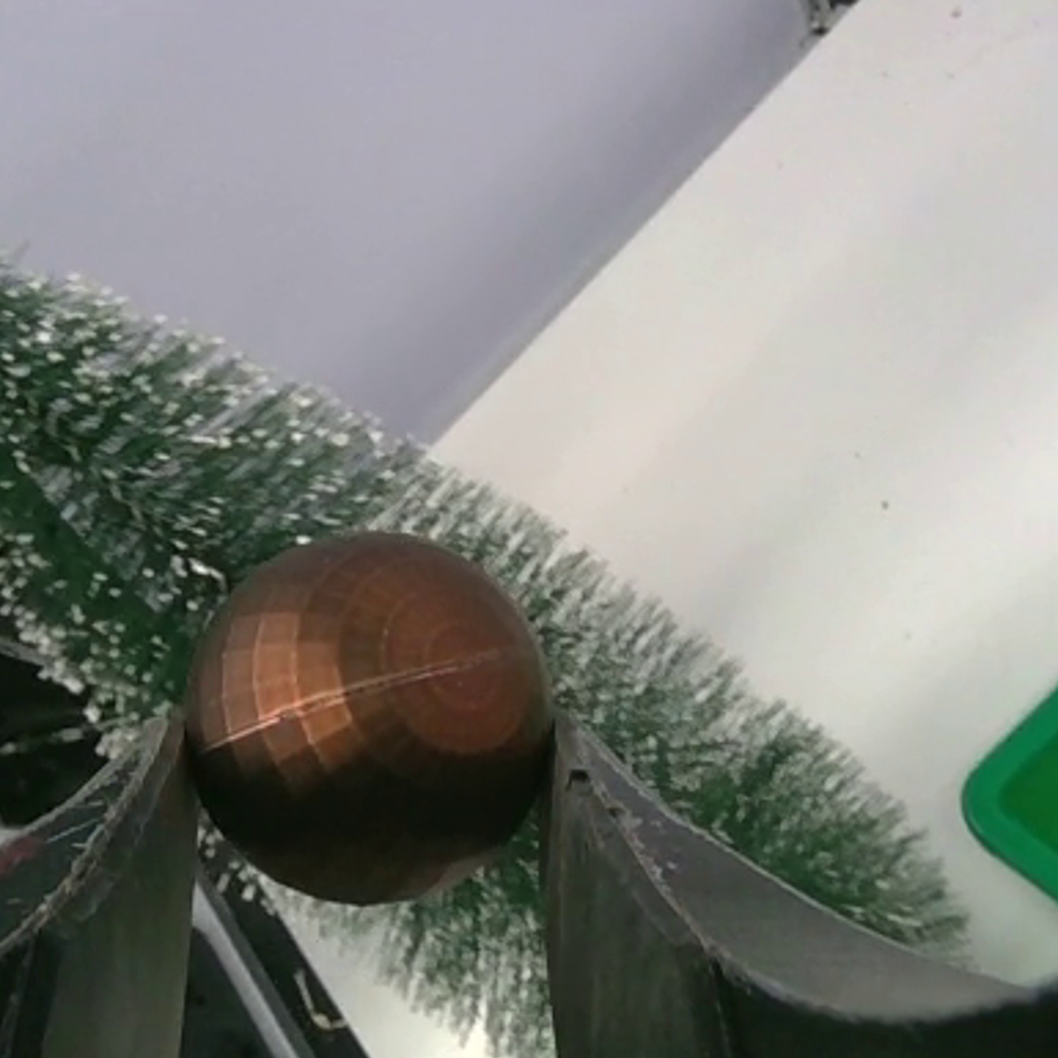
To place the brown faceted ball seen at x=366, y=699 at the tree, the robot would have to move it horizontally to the left in the image.
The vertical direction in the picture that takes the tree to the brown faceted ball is down.
